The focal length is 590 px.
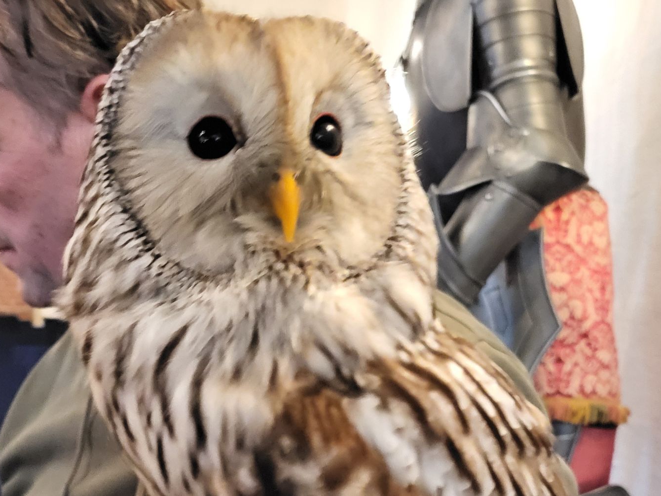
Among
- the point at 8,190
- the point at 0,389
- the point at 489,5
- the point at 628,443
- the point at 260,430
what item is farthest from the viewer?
the point at 0,389

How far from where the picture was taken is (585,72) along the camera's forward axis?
129cm

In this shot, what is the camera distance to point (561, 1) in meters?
0.88

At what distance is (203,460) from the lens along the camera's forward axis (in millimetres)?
331

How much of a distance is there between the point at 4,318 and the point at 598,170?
5.53ft

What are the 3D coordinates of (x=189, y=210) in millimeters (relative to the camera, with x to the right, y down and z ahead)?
(-82, -21, 339)

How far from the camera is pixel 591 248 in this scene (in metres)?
0.87

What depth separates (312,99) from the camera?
1.09ft

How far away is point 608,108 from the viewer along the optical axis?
122 centimetres

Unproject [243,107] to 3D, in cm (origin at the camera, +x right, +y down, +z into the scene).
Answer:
(-5, -8, 32)

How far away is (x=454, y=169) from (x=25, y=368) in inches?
50.4

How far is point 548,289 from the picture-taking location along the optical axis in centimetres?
83

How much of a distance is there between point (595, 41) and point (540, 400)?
94 centimetres

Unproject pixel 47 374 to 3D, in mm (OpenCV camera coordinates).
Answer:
(-369, 165, 752)

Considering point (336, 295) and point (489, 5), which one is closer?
point (336, 295)

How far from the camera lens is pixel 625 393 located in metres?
1.11

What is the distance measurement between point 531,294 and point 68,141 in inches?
24.6

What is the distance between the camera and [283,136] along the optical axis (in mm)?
322

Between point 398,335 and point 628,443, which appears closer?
point 398,335

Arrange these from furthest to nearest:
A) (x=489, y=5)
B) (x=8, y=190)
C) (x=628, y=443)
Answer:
(x=628, y=443)
(x=489, y=5)
(x=8, y=190)

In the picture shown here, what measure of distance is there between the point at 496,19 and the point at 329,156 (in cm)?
63

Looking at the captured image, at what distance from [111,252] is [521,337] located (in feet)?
2.04
